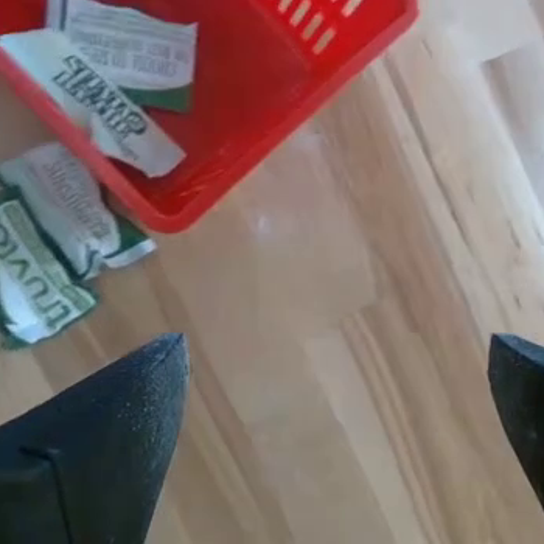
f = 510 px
**Question:** What is the lateral distance, with direction, from the gripper tips to the basket near (243, 101)?
**Answer:** Left: 33 mm.

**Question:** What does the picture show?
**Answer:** A gripper's two dark fingers are over a wooden surface, near a red plastic basket with small white and green packets in and beside it.

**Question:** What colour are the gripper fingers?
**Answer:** Black or very dark grey.

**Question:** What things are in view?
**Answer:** A red basket, several white and green packets, two dark gripper fingers and a wooden surface.

